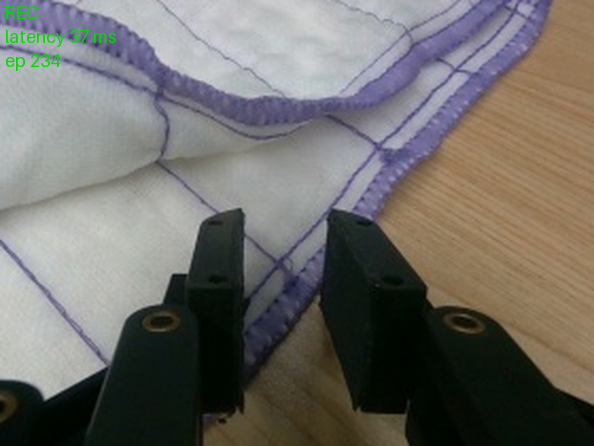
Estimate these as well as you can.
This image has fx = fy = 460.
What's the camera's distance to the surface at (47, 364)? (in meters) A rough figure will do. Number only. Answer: 0.10
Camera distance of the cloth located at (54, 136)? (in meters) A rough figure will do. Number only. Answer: 0.09
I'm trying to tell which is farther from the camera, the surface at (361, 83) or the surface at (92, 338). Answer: surface at (361, 83)
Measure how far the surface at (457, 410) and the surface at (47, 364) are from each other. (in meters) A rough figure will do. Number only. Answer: 0.08
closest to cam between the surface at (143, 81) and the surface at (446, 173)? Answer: surface at (143, 81)
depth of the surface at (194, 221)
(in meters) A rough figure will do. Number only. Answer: 0.12
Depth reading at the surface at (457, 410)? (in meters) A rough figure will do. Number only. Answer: 0.06
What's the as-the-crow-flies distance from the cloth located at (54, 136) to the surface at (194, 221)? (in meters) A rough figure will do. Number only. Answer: 0.04
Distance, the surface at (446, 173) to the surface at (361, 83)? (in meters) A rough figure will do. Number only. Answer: 0.04
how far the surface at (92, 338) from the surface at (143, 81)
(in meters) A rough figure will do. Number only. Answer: 0.06
